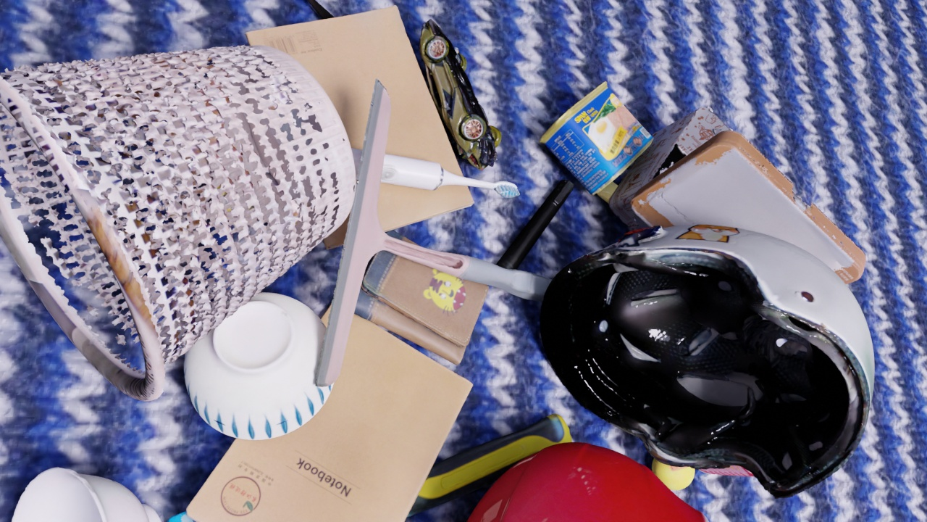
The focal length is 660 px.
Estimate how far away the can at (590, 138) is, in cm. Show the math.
Opposite edges: (566, 168), (627, 109)
Actual span ≈ 9.0 cm
Span in the image = √((627 − 566)² + (168 − 109)²) = 85 px
Distance = focal length × actual span / span in the image = 660 × 9.0 / 85 = 69.9 cm
